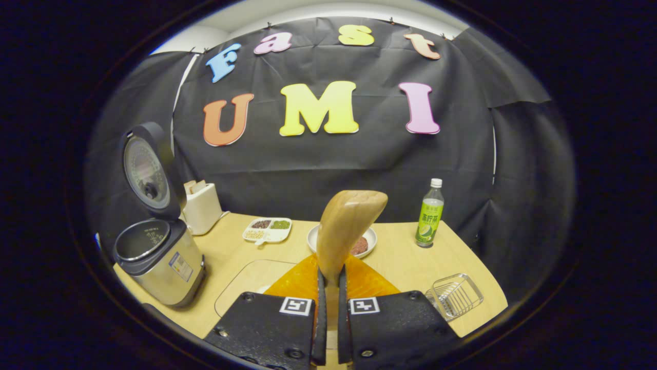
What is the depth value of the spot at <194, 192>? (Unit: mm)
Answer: 457 mm
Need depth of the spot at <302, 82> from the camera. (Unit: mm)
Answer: 612 mm
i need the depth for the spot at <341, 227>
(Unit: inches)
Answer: 3.4 in
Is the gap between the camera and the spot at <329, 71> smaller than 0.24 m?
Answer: no
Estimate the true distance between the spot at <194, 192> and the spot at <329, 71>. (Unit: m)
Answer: 0.808 m
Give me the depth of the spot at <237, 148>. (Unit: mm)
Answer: 681 mm
